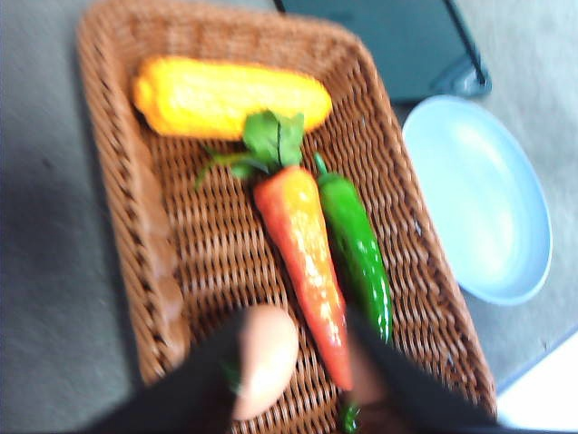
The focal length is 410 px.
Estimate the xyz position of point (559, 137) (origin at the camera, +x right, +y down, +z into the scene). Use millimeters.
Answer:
(359, -106, 540)

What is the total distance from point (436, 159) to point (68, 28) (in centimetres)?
32.2

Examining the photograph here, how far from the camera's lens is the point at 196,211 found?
0.256m

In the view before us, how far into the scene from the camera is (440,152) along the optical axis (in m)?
0.407

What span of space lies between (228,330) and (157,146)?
183 mm

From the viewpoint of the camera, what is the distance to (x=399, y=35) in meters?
0.433

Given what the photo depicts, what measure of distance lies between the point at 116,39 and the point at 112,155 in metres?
0.071

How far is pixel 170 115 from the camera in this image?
228 mm

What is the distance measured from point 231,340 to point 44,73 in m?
0.233

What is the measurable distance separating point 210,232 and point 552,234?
39.9 centimetres

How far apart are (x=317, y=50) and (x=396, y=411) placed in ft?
0.890

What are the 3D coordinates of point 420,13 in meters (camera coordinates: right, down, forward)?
(0.150, -0.232, 0.467)

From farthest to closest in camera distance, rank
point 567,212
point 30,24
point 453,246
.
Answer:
1. point 567,212
2. point 453,246
3. point 30,24

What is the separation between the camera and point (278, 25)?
26.9 centimetres

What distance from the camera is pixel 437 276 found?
0.877 feet

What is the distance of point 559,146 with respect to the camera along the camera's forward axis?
53.2 cm

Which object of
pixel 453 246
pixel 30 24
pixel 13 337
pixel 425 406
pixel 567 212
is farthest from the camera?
pixel 567 212

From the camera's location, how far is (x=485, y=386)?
250 mm

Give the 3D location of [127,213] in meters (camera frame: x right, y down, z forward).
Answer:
(-0.072, -0.001, 0.186)

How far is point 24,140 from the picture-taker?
23.5cm

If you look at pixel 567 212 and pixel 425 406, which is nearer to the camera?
pixel 425 406

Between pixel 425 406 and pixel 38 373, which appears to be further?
pixel 38 373

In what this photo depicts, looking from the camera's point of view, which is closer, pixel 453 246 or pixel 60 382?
pixel 60 382
